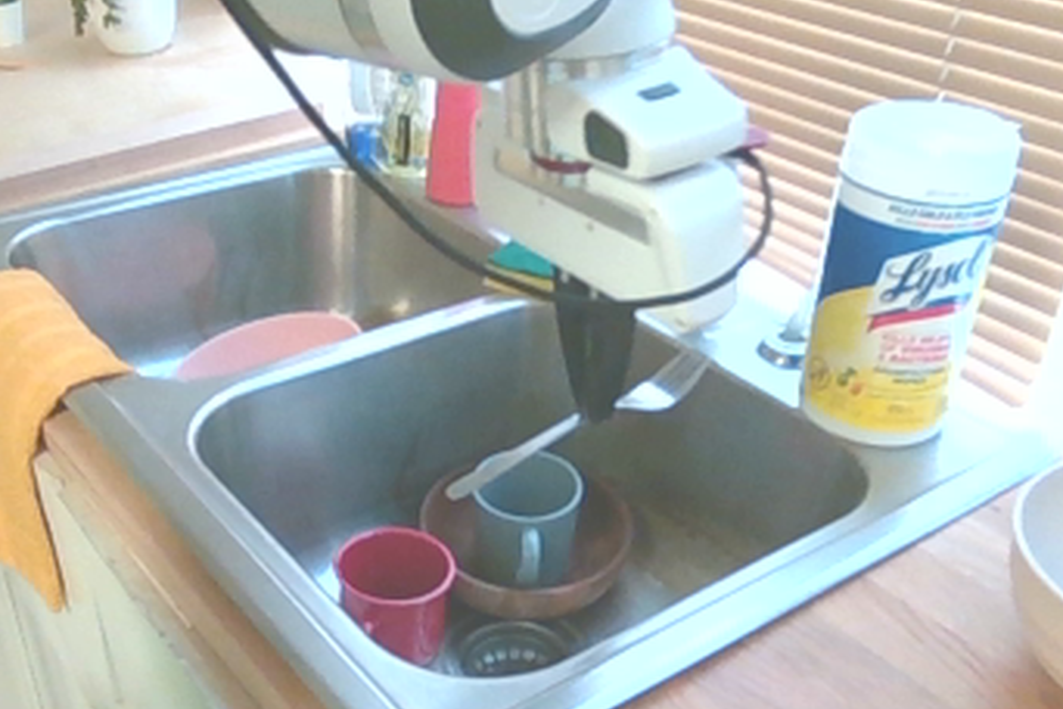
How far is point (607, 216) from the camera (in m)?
0.636
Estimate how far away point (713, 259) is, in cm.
59.9
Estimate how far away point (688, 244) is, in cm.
58.9
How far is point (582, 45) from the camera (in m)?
0.521
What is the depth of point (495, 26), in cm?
49.4
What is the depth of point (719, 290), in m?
0.609
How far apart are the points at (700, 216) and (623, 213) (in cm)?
4.9
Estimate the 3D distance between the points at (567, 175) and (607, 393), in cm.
14.5
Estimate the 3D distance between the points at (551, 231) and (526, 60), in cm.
18.1
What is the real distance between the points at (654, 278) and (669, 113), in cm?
7.9
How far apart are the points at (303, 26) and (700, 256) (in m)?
0.214
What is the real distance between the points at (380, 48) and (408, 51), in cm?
1.6
